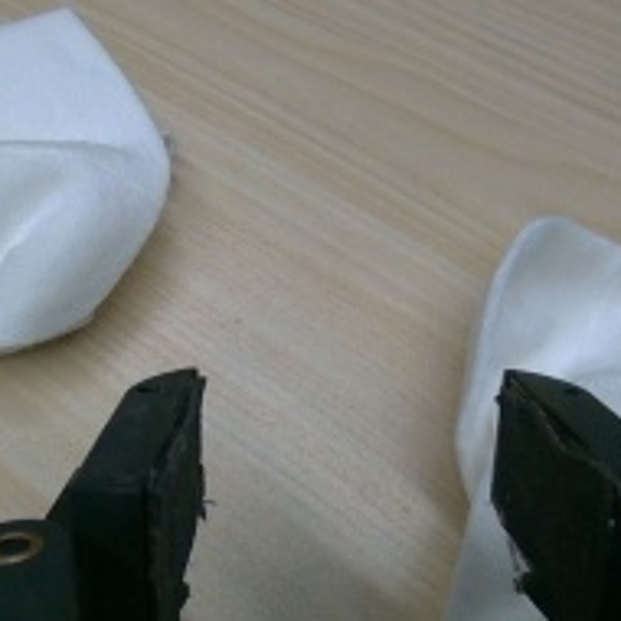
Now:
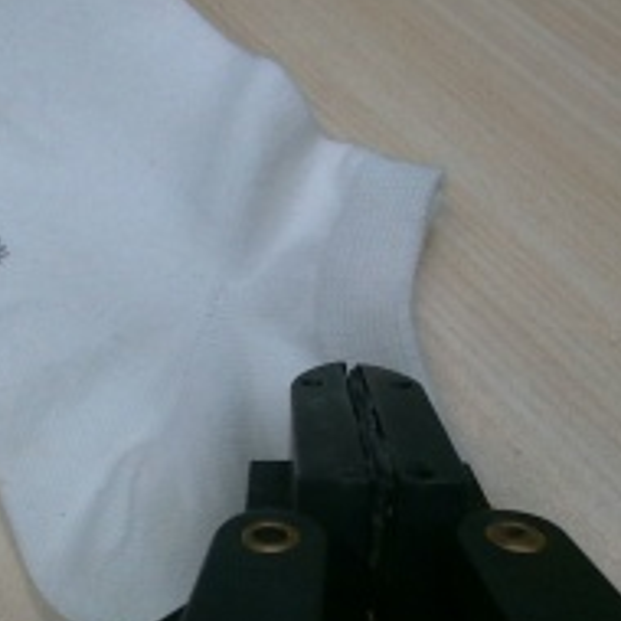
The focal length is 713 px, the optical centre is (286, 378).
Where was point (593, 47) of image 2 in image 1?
[205, 113]
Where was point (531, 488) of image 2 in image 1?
hidden
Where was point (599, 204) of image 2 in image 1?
[214, 228]
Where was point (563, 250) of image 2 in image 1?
[186, 266]
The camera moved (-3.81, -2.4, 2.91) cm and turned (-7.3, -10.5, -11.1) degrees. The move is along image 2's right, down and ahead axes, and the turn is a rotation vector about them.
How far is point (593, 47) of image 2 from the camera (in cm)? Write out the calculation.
In image 1: (205, 113)
Lens distortion: small
Corrected for the turn = (205, 113) rotated by (7.3, 10.5, 11.1) degrees = (400, 5)
Parallax in x = 400 − 593 = -193 px
Pixels from centre = 400 − 286 = 114 px
Depth = (focal length × move right − pixels from centre × move ahead) ÷ parallax = (713 × (-3.81) − 114 × 2.91) ÷ (-193) = (-2716.53 − 331.74) ÷ (-193) = -3048.27 ÷ (-193) = 15.8 cm
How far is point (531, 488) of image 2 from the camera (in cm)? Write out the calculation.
In image 1: hidden, so can't triangulate
Estimated depth ≈ 11.5 cm
